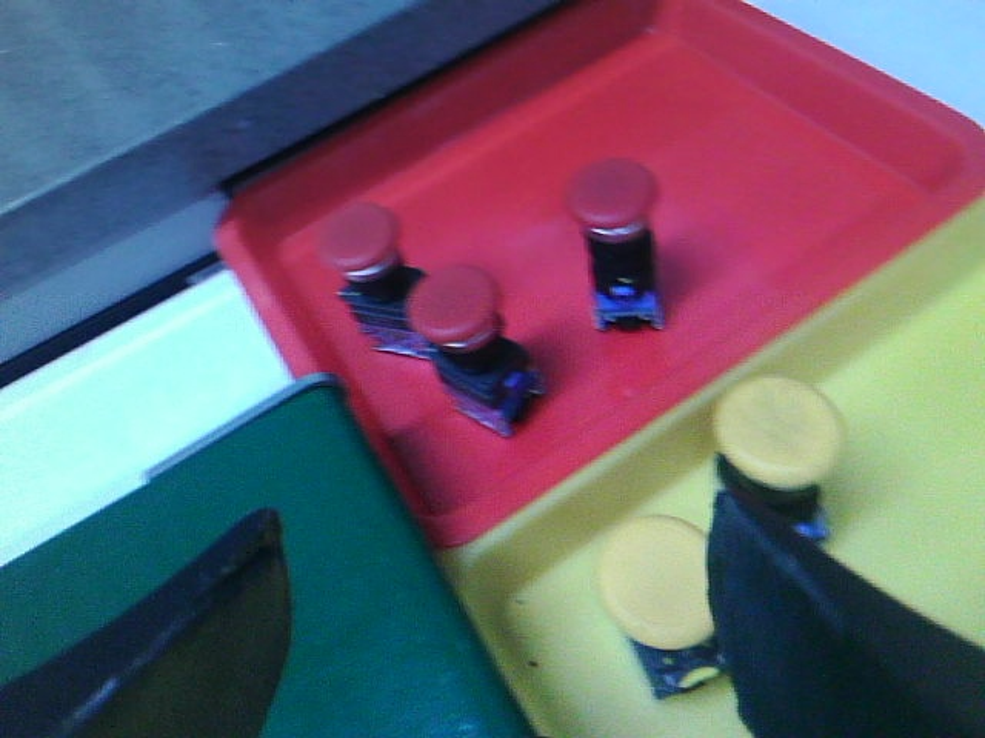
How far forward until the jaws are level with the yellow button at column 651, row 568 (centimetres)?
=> 8.4
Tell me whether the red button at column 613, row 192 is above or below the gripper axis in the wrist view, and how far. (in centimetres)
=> up: 2.4
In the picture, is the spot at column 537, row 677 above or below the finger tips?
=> below
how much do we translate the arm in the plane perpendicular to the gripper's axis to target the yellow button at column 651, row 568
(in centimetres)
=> right: 4.3; down: 6.4
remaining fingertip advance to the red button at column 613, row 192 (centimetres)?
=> 21.0
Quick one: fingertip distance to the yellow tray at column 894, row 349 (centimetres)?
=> 27.3
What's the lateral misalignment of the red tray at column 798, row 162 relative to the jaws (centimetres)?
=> right: 15.5
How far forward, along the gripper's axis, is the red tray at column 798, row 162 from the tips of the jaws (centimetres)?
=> 30.8
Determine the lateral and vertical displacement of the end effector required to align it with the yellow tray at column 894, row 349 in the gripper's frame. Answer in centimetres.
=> right: 17.0; down: 4.3
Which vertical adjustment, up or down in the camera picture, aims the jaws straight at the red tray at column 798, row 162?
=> up
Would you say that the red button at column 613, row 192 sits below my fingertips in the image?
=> no
